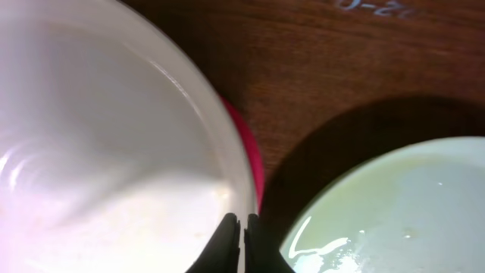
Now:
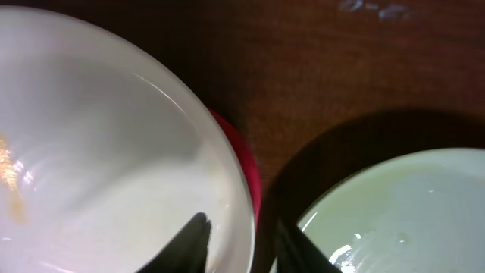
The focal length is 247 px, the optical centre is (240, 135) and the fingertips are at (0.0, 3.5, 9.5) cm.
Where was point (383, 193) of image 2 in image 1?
[389, 186]
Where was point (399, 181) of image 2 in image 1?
[407, 173]
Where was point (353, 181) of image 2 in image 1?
[359, 172]
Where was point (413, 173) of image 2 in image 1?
[422, 164]
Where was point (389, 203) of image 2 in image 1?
[394, 197]
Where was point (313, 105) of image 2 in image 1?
[320, 89]
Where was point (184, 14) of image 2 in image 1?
out of view
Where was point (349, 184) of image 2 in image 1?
[355, 176]
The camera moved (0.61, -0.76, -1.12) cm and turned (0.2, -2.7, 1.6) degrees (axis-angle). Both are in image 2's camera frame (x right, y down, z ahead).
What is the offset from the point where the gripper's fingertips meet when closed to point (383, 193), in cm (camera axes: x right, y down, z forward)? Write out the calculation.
Match in image 1: (389, 186)
Lens distortion: small
Corrected for the turn = (389, 186) rotated by (-0.2, 2.7, -1.6) degrees = (407, 184)
Disparity in x = 407 - 383 = 24 px
Pixels from centre = 407 - 240 = 167 px
Depth = (focal length × move right - pixels from centre × move ahead) / disparity = (247 × 0.61 - 167 × (-1.12)) / 24 = (150.67 - (-187.04)) / 24 = 337.71 / 24 = 14.1 cm
Right of the camera = (x - centre x) × depth / focal length = (383 - 240) × 14.1 / 247 = 8.2 cm
Down from the camera = (y - centre y) × depth / focal length = (193 - 135) × 14.1 / 247 = 3.3 cm
Offset = (right, down, depth) - fingertips = (8.2, 3.3, 14.1) - (0.0, 3.5, 9.5) = (8.2, -0.2, 4.6) cm
Is that point where the fingertips would close? no
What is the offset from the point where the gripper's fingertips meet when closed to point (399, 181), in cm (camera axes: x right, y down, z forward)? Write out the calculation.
Match in image 1: (407, 173)
Lens distortion: small
Corrected for the turn = (407, 173) rotated by (-0.2, 2.7, -1.6) degrees = (426, 170)
Disparity in x = 426 - 399 = 27 px
Pixels from centre = 426 - 240 = 186 px
Depth = (focal length × move right - pixels from centre × move ahead) / disparity = (247 × 0.61 - 186 × (-1.12)) / 27 = (150.67 - (-208.32)) / 27 = 358.99 / 27 = 13.3 cm
Right of the camera = (x - centre x) × depth / focal length = (399 - 240) × 13.3 / 247 = 8.6 cm
Down from the camera = (y - centre y) × depth / focal length = (181 - 135) × 13.3 / 247 = 2.5 cm
Offset = (right, down, depth) - fingertips = (8.6, 2.5, 13.3) - (0.0, 3.5, 9.5) = (8.6, -1.0, 3.8) cm
Is that point where the fingertips would close? no
